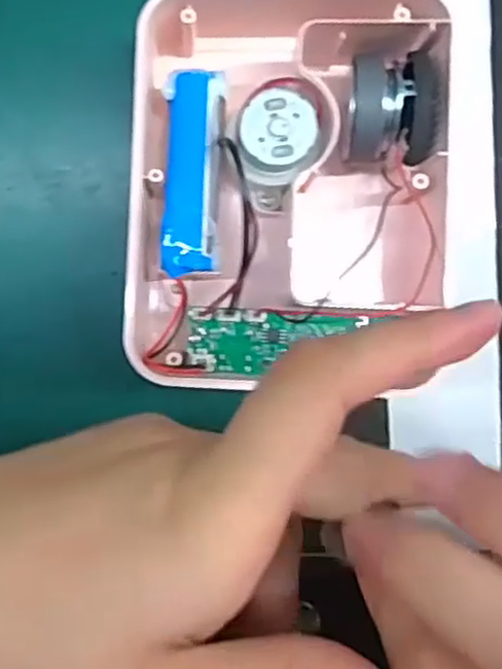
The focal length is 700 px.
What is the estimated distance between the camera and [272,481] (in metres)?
0.138

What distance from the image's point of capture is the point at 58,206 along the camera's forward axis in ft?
0.868

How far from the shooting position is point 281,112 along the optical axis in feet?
0.737

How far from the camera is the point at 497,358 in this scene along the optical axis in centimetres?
28.4

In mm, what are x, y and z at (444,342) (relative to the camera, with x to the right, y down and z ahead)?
(36, 1, 147)

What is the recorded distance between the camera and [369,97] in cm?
22.4

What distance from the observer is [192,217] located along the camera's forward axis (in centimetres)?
22.9

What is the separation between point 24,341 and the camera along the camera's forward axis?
0.929 feet

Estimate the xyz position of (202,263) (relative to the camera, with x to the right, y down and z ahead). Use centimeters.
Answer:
(-1.8, -2.4, 23.3)

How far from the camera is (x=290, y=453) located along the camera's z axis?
0.139 m

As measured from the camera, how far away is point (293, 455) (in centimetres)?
13.9

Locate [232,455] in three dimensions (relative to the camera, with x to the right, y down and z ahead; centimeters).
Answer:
(-0.5, 2.3, 14.0)
